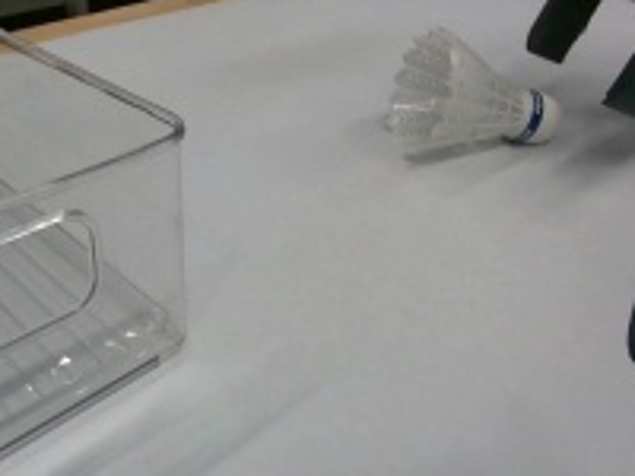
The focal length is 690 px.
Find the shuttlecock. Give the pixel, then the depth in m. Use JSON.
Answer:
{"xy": [458, 96], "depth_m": 0.325}

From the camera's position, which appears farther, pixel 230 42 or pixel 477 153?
pixel 230 42

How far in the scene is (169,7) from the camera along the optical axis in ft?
1.94

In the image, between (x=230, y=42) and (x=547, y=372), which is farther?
(x=230, y=42)

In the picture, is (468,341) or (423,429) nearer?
(423,429)

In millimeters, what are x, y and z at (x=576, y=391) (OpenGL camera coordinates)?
(77, -46, -224)

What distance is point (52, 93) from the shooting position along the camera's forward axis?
0.23m

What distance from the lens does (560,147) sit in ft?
1.20

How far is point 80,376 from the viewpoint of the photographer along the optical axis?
194 mm

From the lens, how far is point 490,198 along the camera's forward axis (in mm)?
319

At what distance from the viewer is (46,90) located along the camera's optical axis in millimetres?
227

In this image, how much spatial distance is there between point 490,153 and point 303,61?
15.2cm

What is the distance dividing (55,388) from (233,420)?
0.05 meters

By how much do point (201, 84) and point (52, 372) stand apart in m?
0.26

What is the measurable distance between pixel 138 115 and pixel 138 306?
5.5 centimetres

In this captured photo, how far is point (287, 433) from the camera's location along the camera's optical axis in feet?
0.66

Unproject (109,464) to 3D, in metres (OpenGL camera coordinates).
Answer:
(-0.056, -0.061, -0.184)

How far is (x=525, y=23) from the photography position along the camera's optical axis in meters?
0.54
